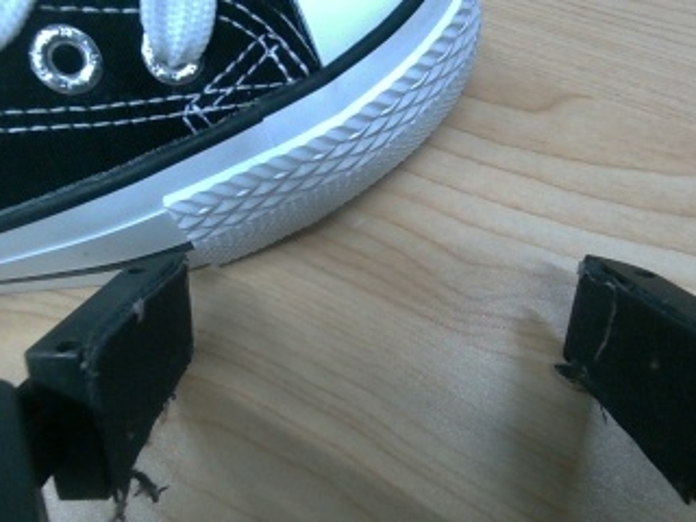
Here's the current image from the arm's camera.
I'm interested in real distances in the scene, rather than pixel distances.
The estimated distance from the point at (x=473, y=172) to the point at (x=46, y=177) is 9.7 centimeters.
Going straight from the point at (x=107, y=492) to the point at (x=175, y=140) covers 5.5 centimeters.
The camera is separated from the point at (x=525, y=51) by 14.8 centimeters.
The point at (x=520, y=346) has a depth from the camera of 10.4 centimeters.
